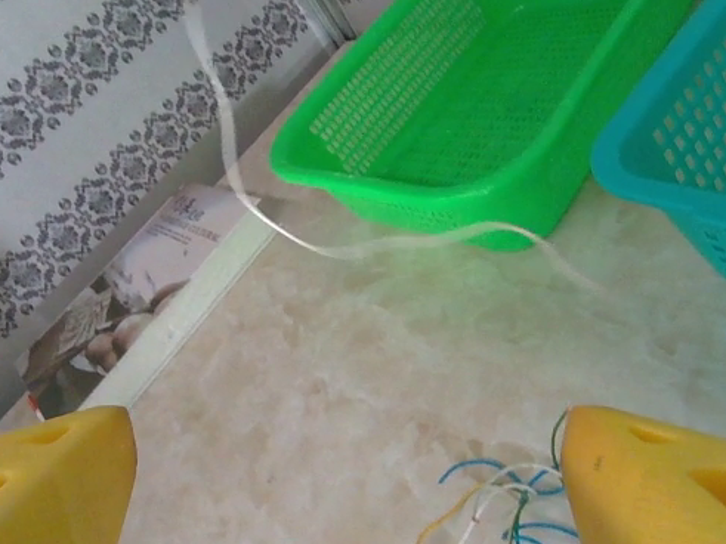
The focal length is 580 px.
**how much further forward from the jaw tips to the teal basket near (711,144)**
That'd be 228 millimeters.

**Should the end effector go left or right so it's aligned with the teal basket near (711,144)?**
Right, no doubt.

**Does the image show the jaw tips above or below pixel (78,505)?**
In the image, the jaw tips are above pixel (78,505).

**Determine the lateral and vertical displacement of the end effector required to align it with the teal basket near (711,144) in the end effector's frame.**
Move the gripper 198 millimeters to the right and 28 millimeters down.

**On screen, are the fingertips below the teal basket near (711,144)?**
Yes.

